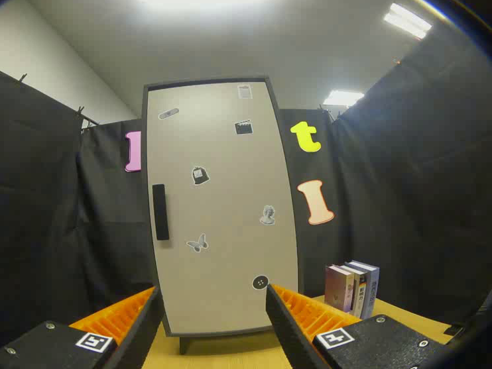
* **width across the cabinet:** 340 millimeters
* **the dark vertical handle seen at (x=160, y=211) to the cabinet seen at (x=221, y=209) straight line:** 143 millimeters
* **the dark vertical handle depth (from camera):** 498 millimeters
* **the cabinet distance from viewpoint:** 517 millimeters
